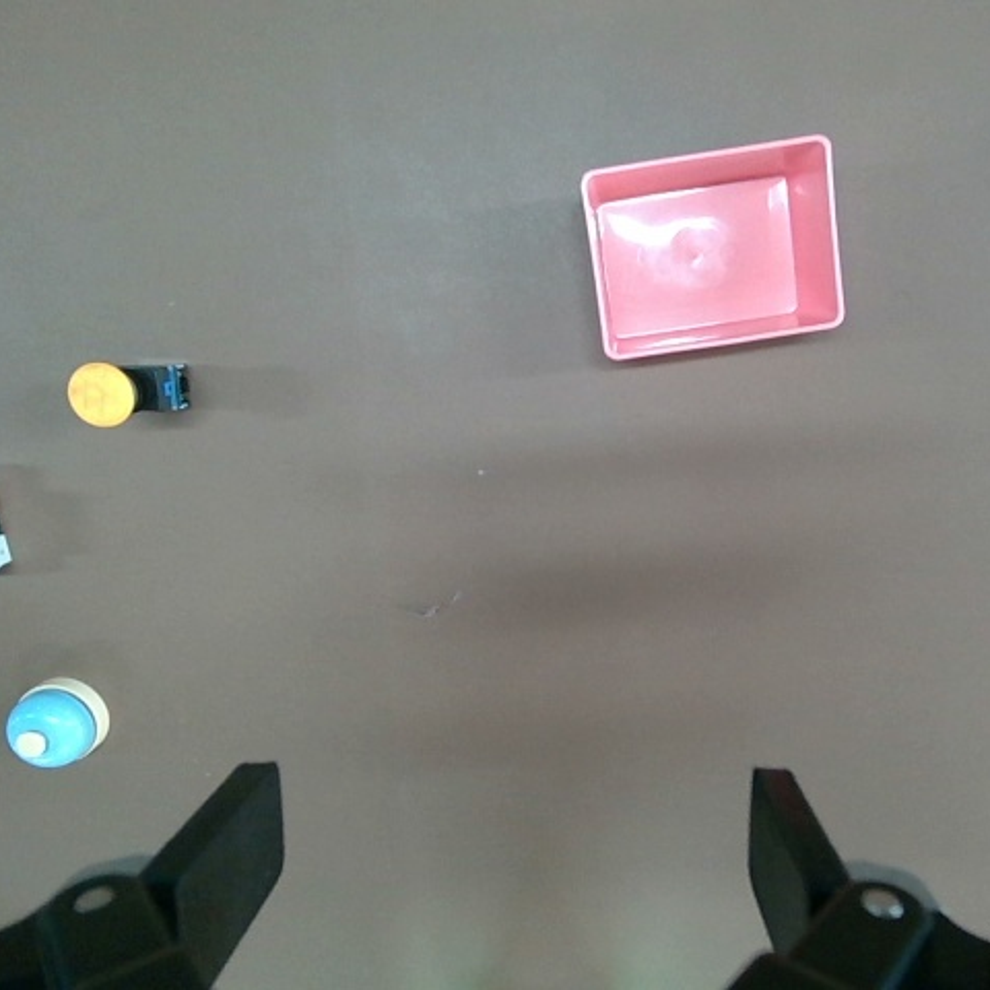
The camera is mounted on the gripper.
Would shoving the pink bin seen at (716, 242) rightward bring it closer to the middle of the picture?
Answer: no
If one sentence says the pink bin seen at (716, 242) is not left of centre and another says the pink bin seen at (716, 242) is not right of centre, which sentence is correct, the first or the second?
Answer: the first
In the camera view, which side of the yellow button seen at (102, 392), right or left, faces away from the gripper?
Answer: left
